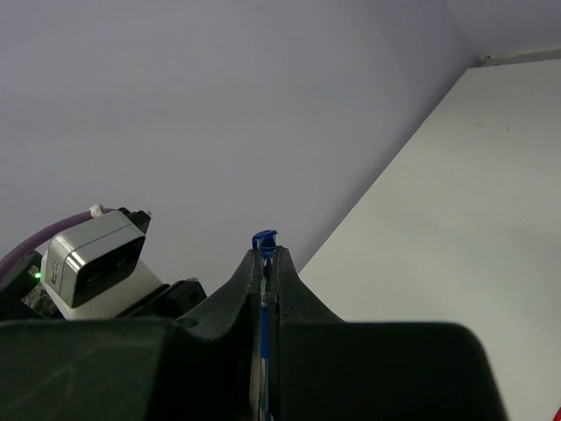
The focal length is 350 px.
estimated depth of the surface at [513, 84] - 554 mm
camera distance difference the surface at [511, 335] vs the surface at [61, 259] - 175 mm
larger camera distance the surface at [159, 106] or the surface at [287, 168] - The surface at [287, 168]
